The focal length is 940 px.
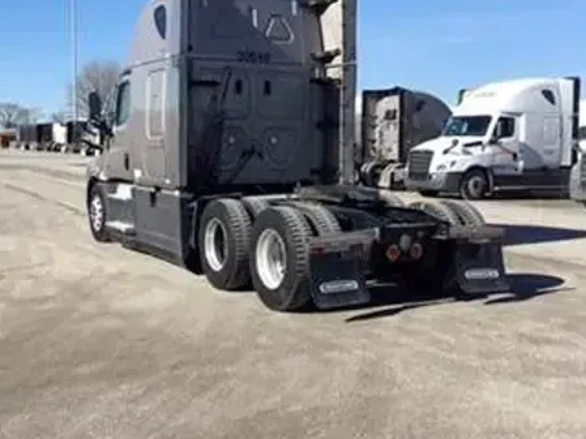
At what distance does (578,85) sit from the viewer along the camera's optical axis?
27985 mm

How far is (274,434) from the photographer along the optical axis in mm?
5510

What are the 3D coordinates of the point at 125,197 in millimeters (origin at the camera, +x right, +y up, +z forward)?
(-2382, 317, 13429)

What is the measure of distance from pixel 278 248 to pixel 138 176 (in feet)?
13.1

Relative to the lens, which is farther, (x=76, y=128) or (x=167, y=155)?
(x=76, y=128)

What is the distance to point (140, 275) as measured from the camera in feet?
37.8

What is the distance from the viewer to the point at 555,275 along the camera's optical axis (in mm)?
11564

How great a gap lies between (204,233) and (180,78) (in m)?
1.90

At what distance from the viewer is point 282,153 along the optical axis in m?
12.1

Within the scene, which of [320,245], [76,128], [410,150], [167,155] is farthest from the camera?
[410,150]

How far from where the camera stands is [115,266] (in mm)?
12275

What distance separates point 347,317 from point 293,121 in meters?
3.87

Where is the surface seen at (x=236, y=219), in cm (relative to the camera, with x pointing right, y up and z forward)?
(-60, 0, 1015)

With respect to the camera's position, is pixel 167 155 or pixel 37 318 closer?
pixel 37 318

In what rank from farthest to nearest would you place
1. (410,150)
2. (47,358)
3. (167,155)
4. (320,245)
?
(410,150) → (167,155) → (320,245) → (47,358)

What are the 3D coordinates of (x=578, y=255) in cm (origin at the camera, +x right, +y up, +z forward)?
(407, -52, 1354)

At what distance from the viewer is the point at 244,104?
11698mm

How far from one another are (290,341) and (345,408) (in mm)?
1924

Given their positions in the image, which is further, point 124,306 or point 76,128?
point 76,128

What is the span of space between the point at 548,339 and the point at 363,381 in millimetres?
2118

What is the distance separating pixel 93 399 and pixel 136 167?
6.98m

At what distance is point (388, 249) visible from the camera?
922cm

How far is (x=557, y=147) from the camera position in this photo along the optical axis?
27.9 m
